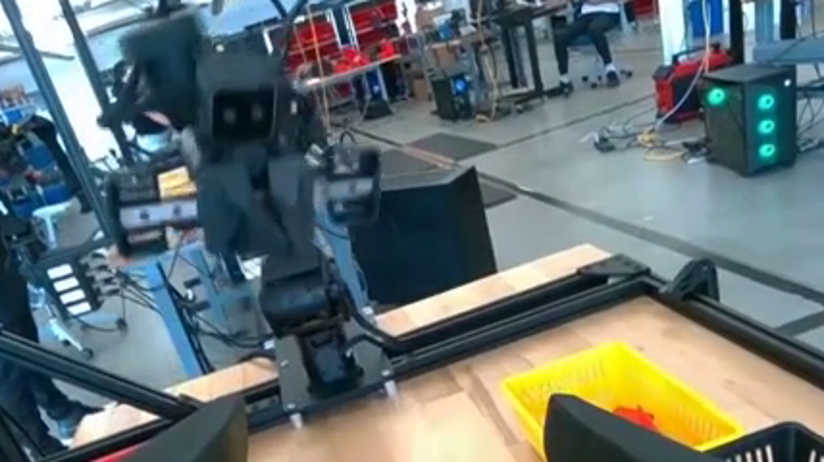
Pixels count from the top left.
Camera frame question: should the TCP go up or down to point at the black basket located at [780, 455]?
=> down
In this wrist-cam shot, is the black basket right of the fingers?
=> yes
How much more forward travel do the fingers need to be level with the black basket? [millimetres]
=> 241
